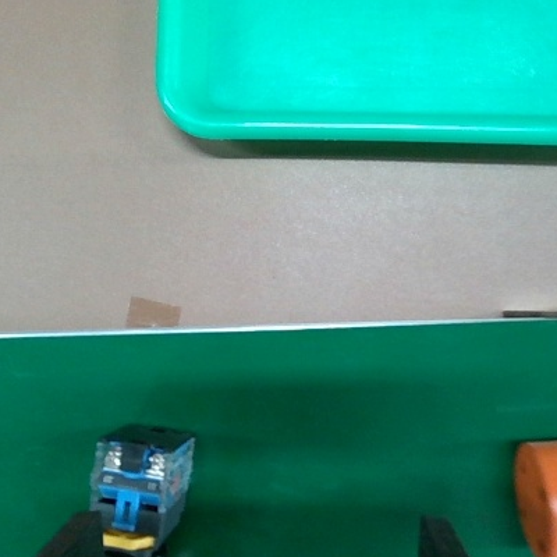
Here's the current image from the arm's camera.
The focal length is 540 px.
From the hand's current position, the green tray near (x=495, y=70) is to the right.
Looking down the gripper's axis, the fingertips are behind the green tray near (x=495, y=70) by 134 mm.
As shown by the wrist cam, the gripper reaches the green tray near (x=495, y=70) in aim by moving up.
